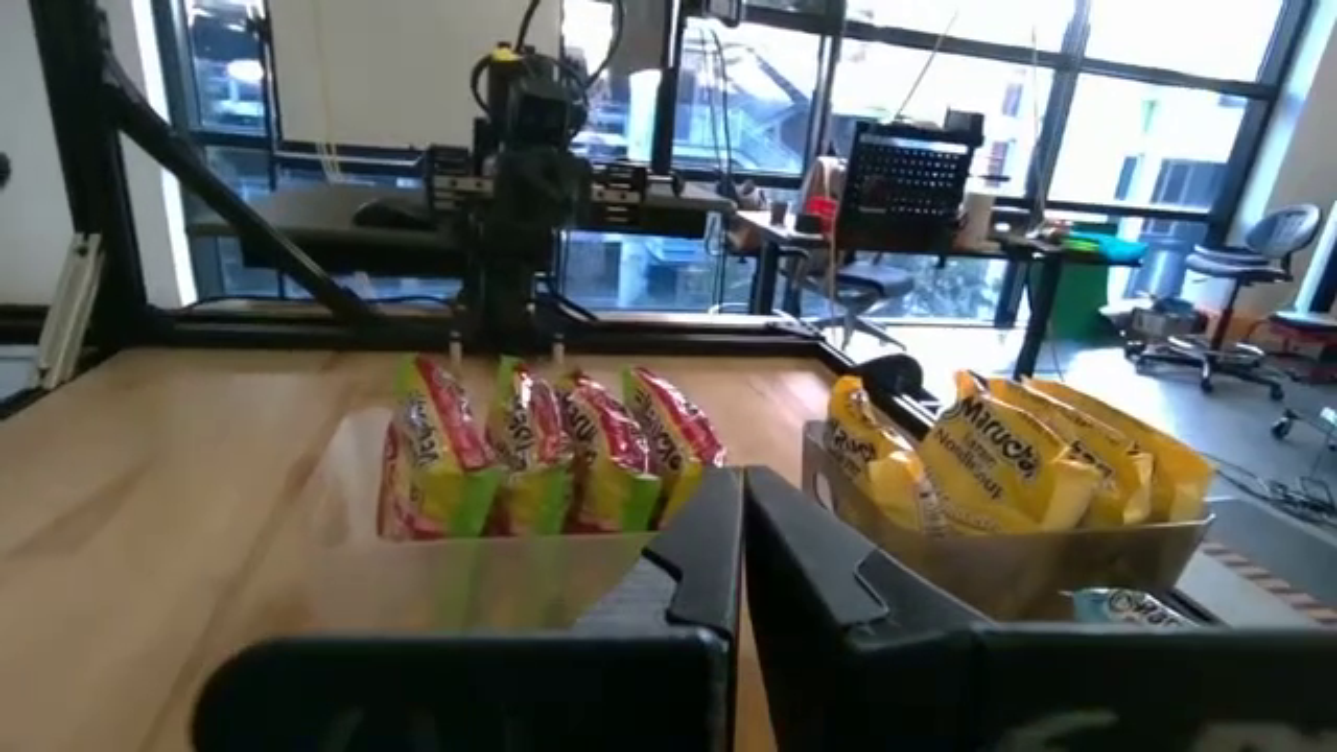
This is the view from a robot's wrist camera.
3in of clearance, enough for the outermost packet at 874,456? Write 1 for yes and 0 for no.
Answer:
1
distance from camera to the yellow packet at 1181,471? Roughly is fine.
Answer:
~34cm
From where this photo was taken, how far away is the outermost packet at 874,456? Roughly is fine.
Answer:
~35cm
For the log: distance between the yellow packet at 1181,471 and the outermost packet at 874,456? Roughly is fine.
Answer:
~15cm
